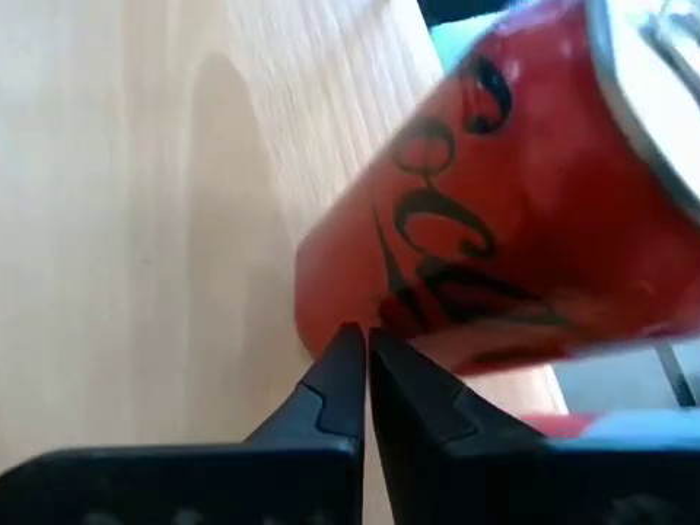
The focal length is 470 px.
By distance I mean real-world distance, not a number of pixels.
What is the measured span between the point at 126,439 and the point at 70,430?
1.5cm

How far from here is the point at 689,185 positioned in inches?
2.45

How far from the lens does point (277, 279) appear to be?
16.5 cm

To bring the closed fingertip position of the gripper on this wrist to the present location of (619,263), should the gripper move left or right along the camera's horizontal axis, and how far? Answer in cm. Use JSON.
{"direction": "right", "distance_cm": 3.3}

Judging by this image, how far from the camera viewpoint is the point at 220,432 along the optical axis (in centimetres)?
14.3

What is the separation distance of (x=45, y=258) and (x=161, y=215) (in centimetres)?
3.7

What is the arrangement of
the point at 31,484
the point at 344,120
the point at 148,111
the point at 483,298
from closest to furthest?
the point at 31,484, the point at 483,298, the point at 148,111, the point at 344,120

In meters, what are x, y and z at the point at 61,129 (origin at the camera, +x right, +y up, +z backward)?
(-0.096, 0.044, -0.153)

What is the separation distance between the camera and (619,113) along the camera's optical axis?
0.06 metres

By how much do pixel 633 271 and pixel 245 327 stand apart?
4.57 inches

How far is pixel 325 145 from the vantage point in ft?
0.62

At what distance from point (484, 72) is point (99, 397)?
0.13 metres

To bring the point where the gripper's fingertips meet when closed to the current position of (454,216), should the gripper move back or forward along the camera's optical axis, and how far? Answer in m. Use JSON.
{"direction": "back", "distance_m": 0.023}

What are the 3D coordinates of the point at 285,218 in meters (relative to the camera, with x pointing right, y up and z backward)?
(-0.024, 0.016, -0.173)

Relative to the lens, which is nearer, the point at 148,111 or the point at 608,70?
the point at 608,70

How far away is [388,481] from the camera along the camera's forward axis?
85 millimetres

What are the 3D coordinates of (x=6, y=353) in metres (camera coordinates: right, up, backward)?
(-0.097, -0.026, -0.128)

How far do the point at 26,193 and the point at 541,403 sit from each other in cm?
20.0

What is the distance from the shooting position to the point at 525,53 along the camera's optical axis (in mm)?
72

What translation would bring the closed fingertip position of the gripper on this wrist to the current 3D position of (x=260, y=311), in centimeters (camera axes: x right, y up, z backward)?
(-3.7, 0.2, -5.0)

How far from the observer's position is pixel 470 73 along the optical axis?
0.08 m

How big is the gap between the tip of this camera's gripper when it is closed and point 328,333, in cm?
3.3

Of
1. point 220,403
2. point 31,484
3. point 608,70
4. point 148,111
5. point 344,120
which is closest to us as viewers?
point 31,484

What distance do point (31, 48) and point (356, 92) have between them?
0.400ft

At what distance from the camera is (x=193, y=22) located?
18.4 centimetres

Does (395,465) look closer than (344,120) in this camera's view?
Yes

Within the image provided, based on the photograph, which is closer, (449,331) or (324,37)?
(449,331)
